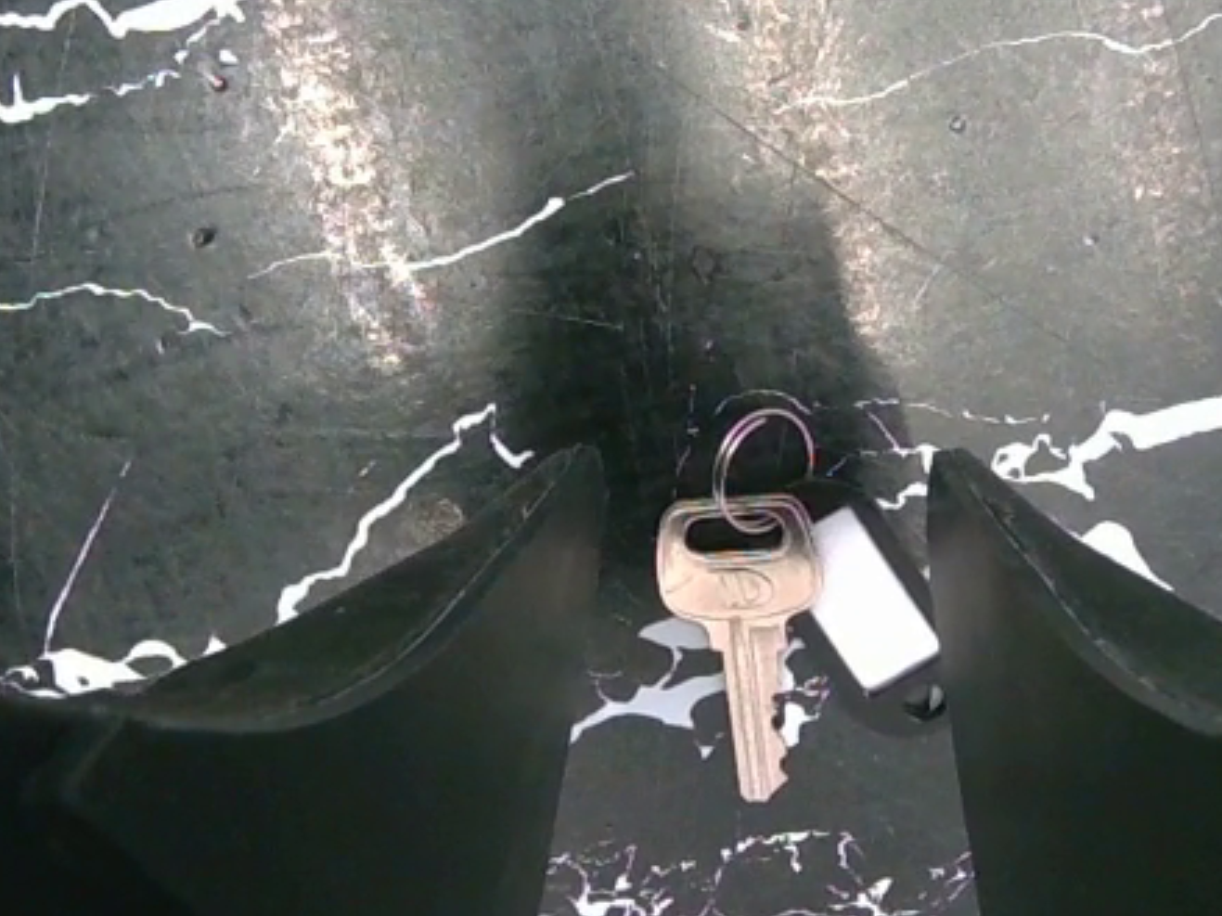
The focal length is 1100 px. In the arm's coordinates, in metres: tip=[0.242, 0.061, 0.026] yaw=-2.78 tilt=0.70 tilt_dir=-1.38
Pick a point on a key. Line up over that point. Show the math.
Key: pixel (750, 591)
Where the gripper would land: (747, 443)
Gap right in the picture ≈ 0.000 m
Gap up in the picture ≈ -0.022 m
Picture right, in the arm's axes = (cos(yaw), sin(yaw)) = (cos(-2.78), sin(-2.78)) = (-0.935, -0.354)
Picture up, in the arm's axes = (-sin(yaw), cos(yaw)) = (0.354, -0.935)
Move = gap right * picture right + gap up * picture up = 0.000 * (-0.935, -0.354) + (-0.022) * (0.354, -0.935) = (-0.008, 0.021) m
Target = tip + move = (0.242, 0.061) + (-0.008, 0.021) = (0.234, 0.082) m
Distance to move = sqrt((-0.008)^2 + 0.021^2) = 0.022 m
Already lined up (within 0.02 m)? 0.022 >= 0.02, so no
